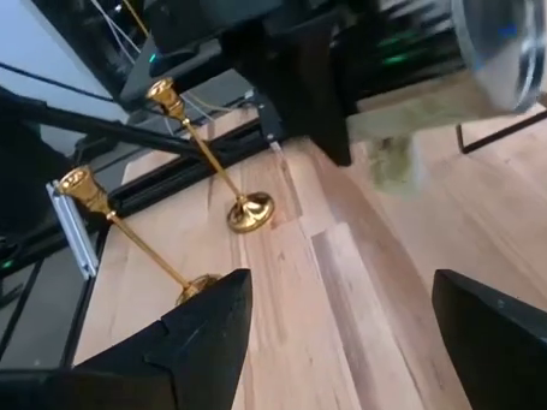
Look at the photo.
Operator: What's the left-right and up-down distance between where the gripper is pointing and the can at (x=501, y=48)?
Robot: Right by 6 cm, up by 6 cm
Operator: Would a 8 cm advance of the TCP along its approach vector fall short of the can? Return a boolean.
Robot: False
